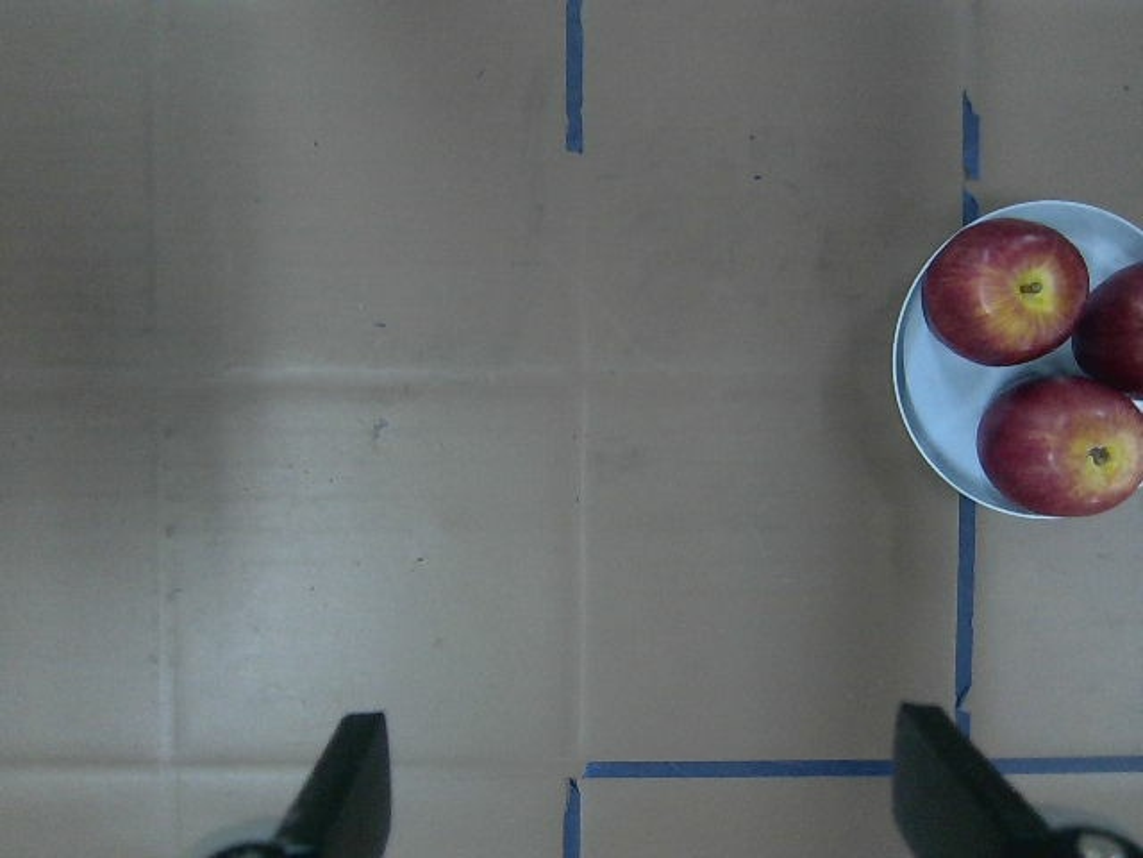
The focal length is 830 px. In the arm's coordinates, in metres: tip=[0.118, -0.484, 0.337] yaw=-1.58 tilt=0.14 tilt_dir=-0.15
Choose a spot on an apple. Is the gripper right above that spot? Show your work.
Apple: at (1006, 285)
Spot straight below the gripper: (591, 547)
Gap right in the picture ≈ 0.210 m
Gap up in the picture ≈ 0.135 m
Picture right, in the arm's axes = (cos(yaw), sin(yaw)) = (cos(-1.58), sin(-1.58)) = (-0.009, -1.000)
Picture up, in the arm's axes = (-sin(yaw), cos(yaw)) = (1.000, -0.009)
Move = gap right × picture right + gap up × picture up = 0.210 × (-0.009, -1.000) + 0.135 × (1.000, -0.009) = (0.133, -0.211) m
Goal = tip + move = (0.118, -0.484) + (0.133, -0.211) = (0.251, -0.695) m
Distance to move = √(0.133² + (-0.211)²) = 0.249 m
Lined up (within 0.02 m)? 0.249 ≥ 0.02, so no
